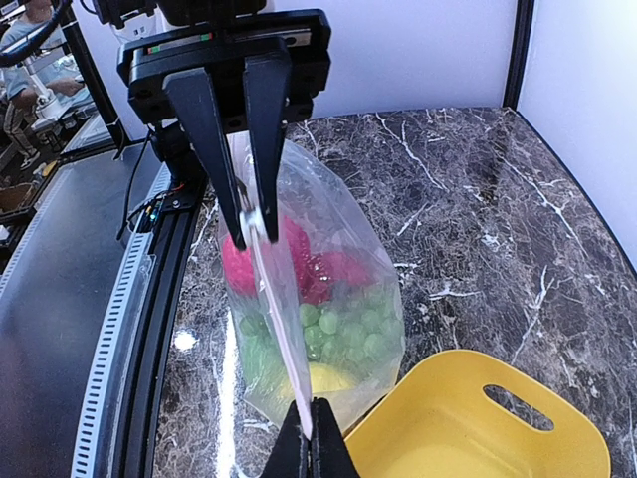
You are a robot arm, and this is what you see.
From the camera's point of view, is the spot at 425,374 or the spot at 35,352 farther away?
spot at 35,352
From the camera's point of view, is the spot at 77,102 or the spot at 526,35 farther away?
spot at 77,102
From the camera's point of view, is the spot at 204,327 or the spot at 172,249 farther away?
spot at 172,249
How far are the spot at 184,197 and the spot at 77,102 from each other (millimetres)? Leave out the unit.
998
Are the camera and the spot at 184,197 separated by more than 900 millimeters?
no
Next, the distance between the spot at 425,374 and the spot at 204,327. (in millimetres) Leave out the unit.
287
